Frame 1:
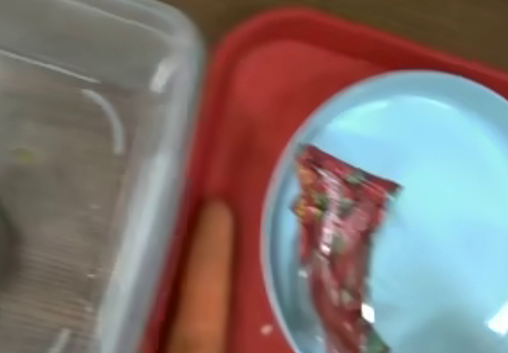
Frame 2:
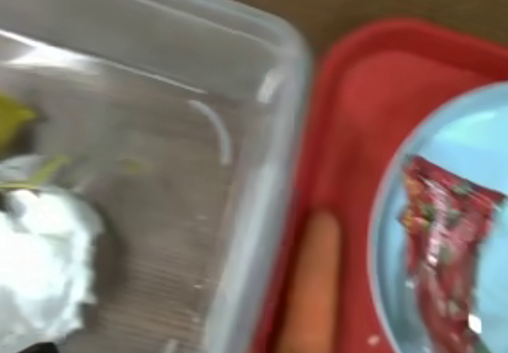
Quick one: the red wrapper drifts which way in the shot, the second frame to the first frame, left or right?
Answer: left
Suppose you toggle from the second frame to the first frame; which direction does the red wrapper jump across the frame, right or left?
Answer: left
